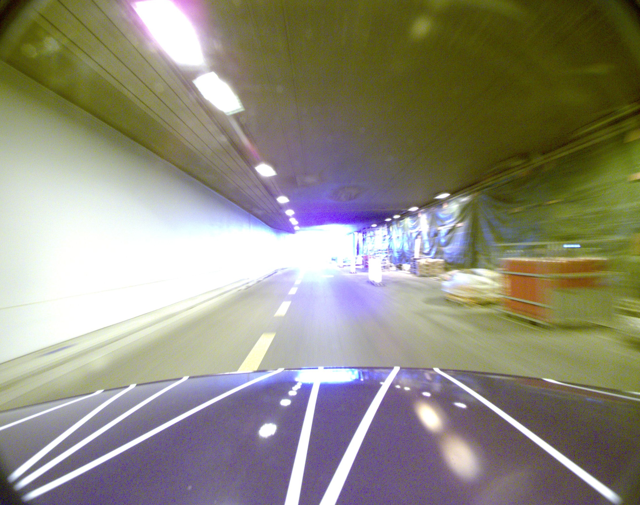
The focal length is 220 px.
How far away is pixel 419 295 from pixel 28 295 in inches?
370

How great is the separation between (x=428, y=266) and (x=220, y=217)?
10.9m

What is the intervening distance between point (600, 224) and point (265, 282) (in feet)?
43.3

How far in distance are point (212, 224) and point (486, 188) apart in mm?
11804

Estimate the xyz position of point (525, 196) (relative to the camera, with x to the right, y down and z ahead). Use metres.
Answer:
(7.16, -2.04, 7.89)

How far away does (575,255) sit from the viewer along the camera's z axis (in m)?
6.28

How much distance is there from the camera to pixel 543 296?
3.96 metres

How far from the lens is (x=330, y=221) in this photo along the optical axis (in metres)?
20.3

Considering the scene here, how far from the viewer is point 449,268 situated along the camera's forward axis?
12162mm

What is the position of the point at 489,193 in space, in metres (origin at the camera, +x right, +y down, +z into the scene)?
(7.02, -2.56, 9.38)

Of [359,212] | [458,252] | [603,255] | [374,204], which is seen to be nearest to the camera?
[603,255]

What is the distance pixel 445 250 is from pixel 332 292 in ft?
24.9

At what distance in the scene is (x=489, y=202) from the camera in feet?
31.0

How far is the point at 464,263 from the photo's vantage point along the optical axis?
10.9m

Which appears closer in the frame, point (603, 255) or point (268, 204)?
point (603, 255)

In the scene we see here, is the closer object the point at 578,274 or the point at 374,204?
the point at 578,274

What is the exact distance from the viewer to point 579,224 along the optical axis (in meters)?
6.23

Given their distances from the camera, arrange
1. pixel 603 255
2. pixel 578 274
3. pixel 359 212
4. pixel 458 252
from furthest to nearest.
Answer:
pixel 359 212, pixel 458 252, pixel 603 255, pixel 578 274

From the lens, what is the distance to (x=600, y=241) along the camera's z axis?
5.75 m

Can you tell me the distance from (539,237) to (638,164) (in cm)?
269

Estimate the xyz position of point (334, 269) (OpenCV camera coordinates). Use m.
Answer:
(1.28, 1.37, 21.27)

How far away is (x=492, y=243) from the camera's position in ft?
30.2

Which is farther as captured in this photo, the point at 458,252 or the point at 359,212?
the point at 359,212
